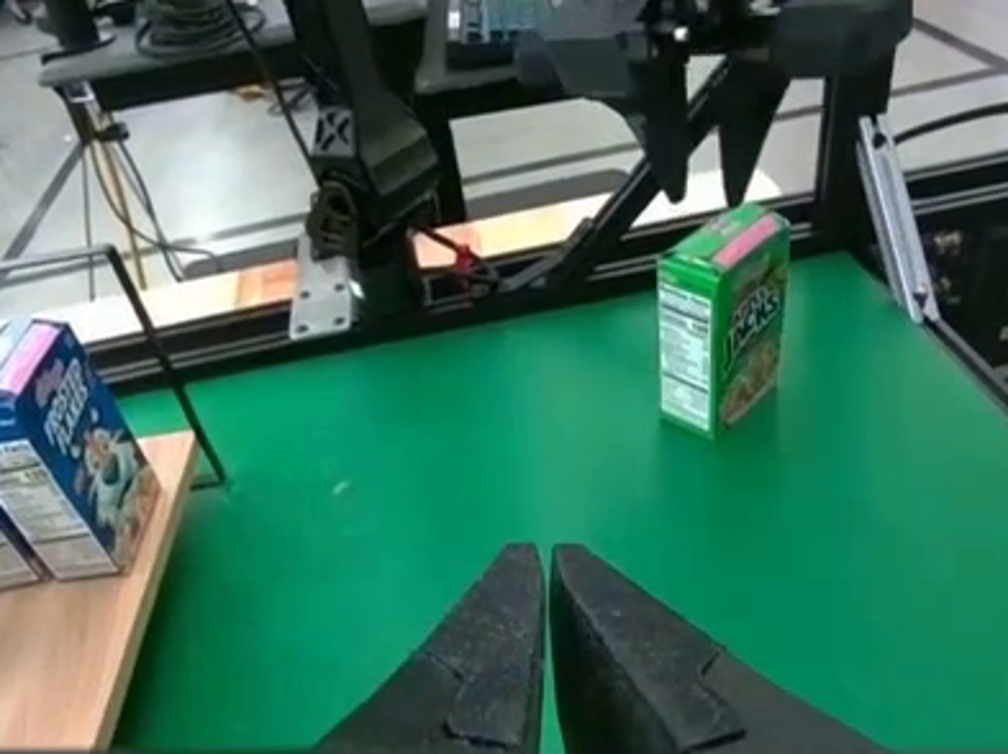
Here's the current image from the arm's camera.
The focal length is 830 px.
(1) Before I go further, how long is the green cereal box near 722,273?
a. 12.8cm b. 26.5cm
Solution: a.
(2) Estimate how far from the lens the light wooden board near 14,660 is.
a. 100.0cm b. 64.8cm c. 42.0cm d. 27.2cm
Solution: c.
